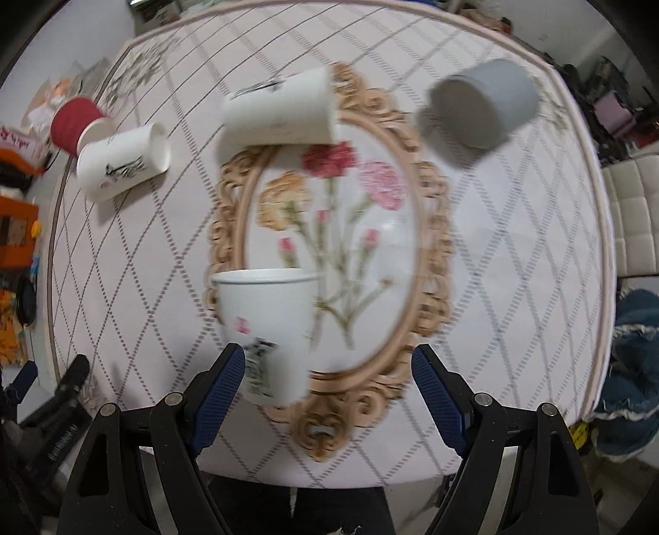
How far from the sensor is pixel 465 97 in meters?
0.154

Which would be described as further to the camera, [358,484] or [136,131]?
[358,484]

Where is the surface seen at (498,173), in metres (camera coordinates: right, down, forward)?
(0.183, -0.113, 0.208)

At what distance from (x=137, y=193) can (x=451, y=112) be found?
332 mm

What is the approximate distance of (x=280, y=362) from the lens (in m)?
0.148

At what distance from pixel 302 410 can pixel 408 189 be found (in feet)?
0.711

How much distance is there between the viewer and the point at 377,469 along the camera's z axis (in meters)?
0.201

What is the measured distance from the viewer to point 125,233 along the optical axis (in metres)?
0.206

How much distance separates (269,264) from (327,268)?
1.87 inches

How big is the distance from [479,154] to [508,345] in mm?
201

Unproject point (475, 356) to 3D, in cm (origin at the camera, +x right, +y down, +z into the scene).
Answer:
(14.2, 7.3, 20.4)

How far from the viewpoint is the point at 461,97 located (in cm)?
15.7

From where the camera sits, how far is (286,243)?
0.675ft

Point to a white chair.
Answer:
(634, 218)

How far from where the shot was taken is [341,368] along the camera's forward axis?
20.3cm

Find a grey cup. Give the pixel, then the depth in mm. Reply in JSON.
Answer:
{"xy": [484, 109], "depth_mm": 148}

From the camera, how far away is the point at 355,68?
0.688ft

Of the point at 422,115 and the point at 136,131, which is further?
the point at 422,115
